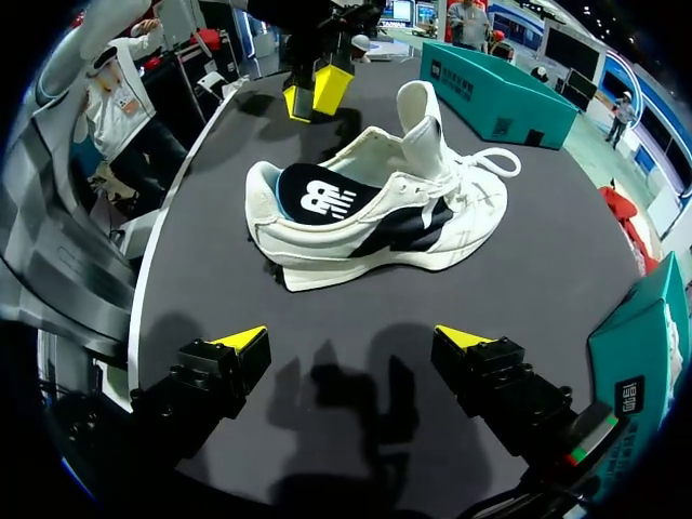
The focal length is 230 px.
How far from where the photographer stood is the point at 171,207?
32.9 cm

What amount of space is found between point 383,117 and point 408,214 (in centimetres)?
33.9

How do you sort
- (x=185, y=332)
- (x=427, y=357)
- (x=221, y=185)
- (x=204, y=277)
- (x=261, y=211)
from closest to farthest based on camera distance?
(x=261, y=211) → (x=427, y=357) → (x=185, y=332) → (x=204, y=277) → (x=221, y=185)

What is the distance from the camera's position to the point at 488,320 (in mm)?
201

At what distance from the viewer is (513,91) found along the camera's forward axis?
0.841 feet

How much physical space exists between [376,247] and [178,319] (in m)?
0.26

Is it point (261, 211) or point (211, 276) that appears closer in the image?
point (261, 211)

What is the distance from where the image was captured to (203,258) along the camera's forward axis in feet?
0.87

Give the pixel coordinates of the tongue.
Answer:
(421, 123)

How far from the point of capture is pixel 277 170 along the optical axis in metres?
0.17

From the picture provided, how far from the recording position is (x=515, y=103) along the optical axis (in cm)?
27.7

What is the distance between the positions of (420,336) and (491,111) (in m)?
0.41

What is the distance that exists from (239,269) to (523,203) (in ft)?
1.37

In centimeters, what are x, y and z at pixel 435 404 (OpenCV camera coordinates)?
(8.1, 14.4, 16.6)

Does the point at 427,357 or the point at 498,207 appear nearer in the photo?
the point at 427,357

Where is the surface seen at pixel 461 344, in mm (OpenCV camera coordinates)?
(47, 40, 82)

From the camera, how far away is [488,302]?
211mm

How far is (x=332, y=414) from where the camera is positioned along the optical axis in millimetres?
169

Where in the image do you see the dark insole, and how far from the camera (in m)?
(325, 197), 0.188 m
